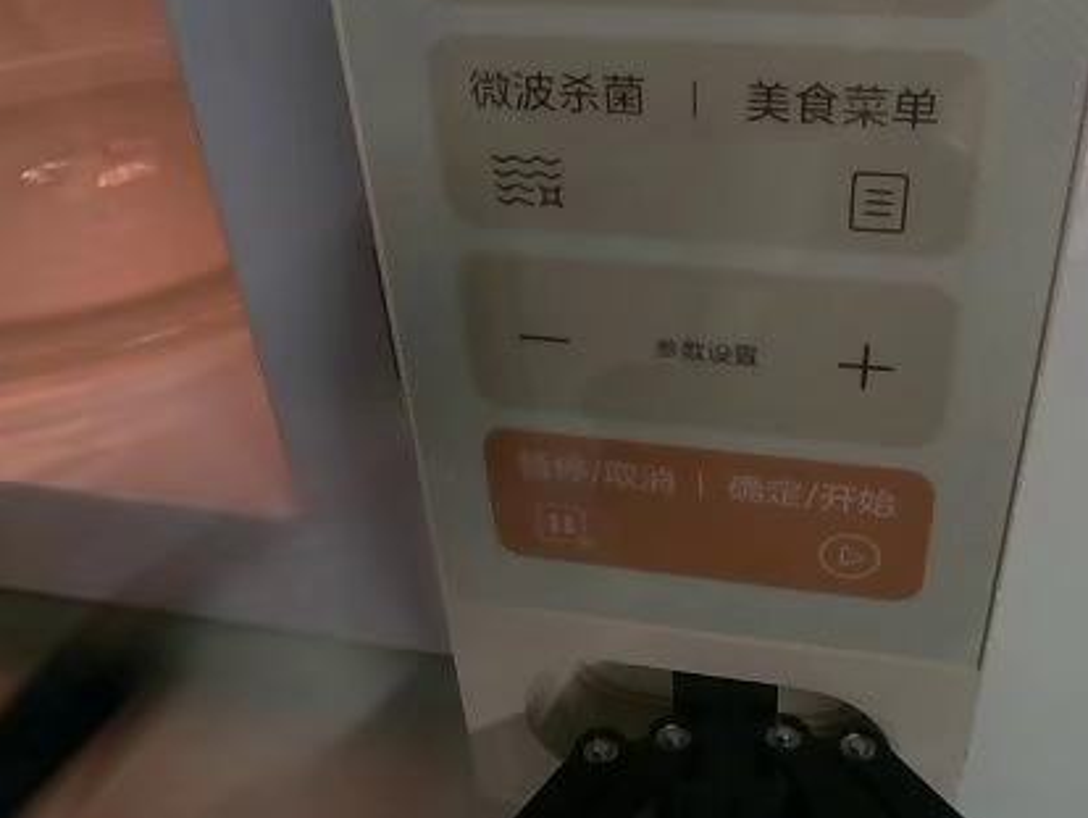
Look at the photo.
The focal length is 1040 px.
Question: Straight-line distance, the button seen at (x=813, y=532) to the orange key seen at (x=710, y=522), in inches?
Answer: 0.5 inches

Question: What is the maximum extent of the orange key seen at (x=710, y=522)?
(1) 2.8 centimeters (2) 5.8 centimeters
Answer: (2)

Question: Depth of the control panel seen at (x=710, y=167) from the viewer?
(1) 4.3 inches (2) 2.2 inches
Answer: (1)

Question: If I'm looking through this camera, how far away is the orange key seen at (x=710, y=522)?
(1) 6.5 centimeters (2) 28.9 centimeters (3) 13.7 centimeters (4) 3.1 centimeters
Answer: (3)

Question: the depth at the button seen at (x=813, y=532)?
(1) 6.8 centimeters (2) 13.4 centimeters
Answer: (2)

